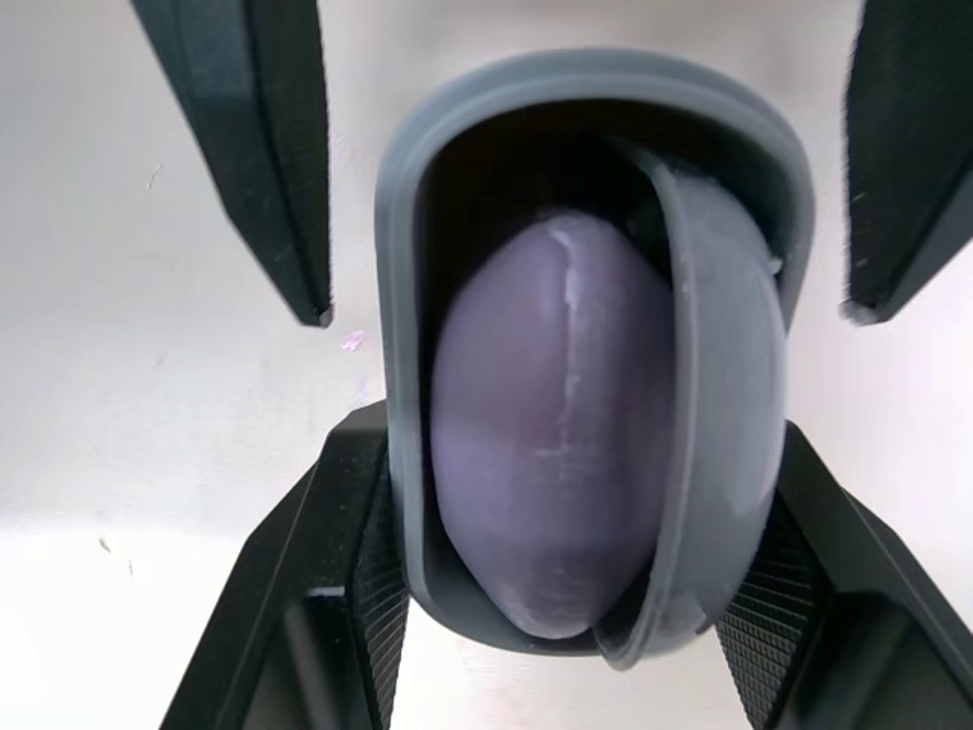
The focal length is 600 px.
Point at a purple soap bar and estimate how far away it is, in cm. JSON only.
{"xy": [532, 440], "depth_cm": 5.4}
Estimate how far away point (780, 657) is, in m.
0.06
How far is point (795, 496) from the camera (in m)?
0.06
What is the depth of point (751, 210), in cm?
6.0
